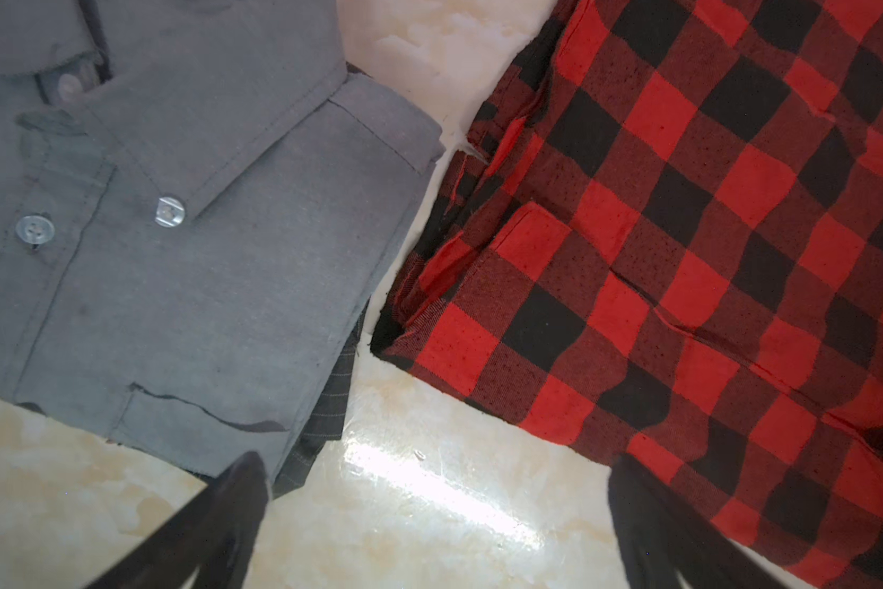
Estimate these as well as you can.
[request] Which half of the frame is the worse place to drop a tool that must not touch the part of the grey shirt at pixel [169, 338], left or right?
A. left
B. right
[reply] A
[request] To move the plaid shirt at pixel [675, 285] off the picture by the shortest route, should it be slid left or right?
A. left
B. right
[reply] B
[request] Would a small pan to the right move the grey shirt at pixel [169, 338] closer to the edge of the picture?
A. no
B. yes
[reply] B
